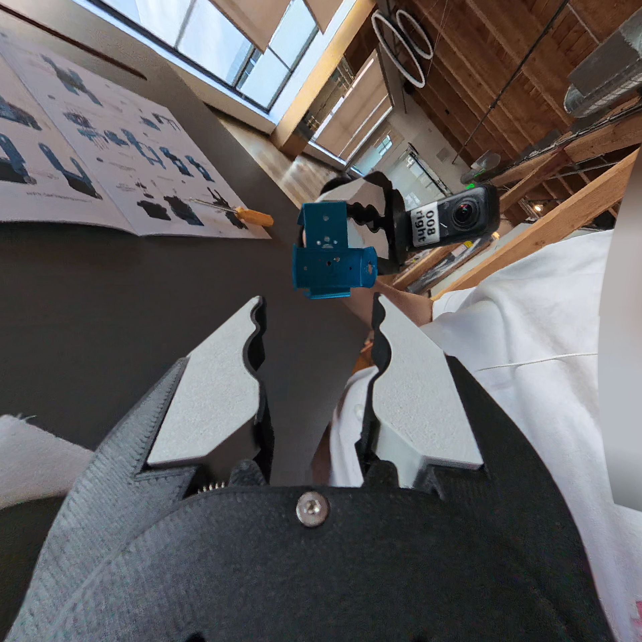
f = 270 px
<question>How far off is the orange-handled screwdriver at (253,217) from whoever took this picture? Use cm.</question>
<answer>I'd say 39.9 cm.</answer>
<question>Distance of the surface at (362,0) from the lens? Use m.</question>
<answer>About 4.009 m from the camera.</answer>
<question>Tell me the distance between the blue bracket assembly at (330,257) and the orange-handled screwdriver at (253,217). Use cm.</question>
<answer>It comes to 29.4 cm.</answer>
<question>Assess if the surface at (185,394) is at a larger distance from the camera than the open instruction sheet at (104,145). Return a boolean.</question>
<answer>false</answer>
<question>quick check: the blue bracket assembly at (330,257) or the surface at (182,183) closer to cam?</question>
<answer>The blue bracket assembly at (330,257) is nearer the lens.</answer>
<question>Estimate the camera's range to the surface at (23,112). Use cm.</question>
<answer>It's about 22.1 cm away.</answer>
